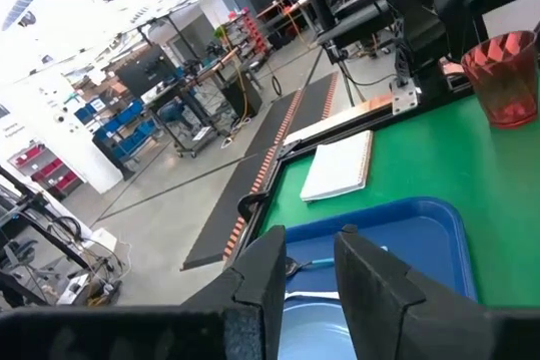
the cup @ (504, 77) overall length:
0.144 m
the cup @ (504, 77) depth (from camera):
0.456 m
